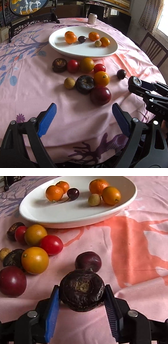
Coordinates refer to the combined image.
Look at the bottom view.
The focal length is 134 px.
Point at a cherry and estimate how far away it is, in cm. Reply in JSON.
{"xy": [73, 194], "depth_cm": 26.7}
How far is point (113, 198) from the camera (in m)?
0.225
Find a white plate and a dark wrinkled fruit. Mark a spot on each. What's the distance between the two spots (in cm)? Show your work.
White plate: pixel (63, 215), depth ~ 24.7 cm
Dark wrinkled fruit: pixel (83, 293), depth ~ 10.8 cm
Difference in the image plane ~ 11.4 cm
Depth difference = 24.7 - 10.8 = 13.9 cm
Total distance = sqrt(difference in the image plane**2 + depth difference**2) = sqrt(11.4**2 + 13.9**2) = 18.0 cm
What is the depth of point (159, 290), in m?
0.123
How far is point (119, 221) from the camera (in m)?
0.218
